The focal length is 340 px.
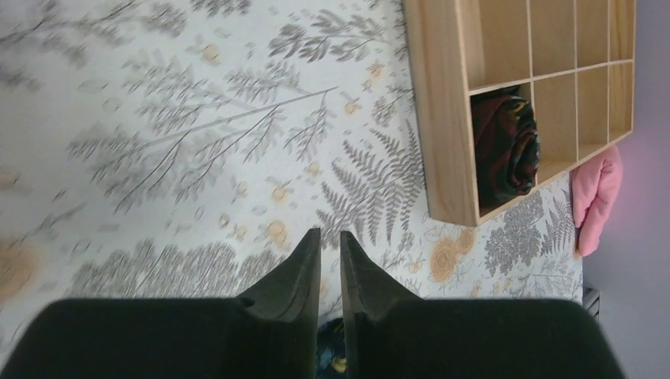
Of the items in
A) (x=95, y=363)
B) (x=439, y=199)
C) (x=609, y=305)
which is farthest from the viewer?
(x=609, y=305)

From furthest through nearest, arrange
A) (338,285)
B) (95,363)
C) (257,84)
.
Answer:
(338,285)
(257,84)
(95,363)

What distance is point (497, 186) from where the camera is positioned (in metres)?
0.28

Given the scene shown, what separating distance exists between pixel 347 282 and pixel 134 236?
0.479ft

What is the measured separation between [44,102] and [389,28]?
239 mm

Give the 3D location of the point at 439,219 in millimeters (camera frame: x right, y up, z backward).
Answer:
(98, -25, -322)

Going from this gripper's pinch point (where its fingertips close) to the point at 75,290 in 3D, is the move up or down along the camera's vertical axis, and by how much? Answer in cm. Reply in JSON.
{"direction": "down", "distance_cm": 3.1}

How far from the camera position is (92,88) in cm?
16.8

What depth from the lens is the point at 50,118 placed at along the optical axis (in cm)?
15.9

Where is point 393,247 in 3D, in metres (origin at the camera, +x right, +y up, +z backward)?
(0.051, -0.049, -0.305)

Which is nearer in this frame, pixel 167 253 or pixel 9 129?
pixel 9 129

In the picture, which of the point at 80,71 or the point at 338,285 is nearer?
the point at 80,71

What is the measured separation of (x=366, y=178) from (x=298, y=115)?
7.8cm

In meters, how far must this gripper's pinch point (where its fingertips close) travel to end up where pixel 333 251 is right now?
0.12

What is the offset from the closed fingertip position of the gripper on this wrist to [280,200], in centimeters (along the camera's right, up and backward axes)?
(-3.7, 1.4, -8.5)

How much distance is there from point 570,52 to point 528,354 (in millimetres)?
468

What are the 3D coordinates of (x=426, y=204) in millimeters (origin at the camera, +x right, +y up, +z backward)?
(86, -11, -327)

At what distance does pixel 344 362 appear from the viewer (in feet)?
0.83

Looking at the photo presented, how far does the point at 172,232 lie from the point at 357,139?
149 mm

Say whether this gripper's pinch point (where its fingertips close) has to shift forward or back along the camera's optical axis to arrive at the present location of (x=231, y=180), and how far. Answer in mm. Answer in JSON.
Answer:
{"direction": "forward", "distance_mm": 64}

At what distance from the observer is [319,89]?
0.25 m

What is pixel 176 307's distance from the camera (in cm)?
3.3

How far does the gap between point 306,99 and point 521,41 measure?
0.755ft

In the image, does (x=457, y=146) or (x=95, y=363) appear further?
(x=457, y=146)

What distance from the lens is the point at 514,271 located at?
17.48 inches

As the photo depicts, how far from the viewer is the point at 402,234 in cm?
31.0

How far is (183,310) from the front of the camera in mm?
33
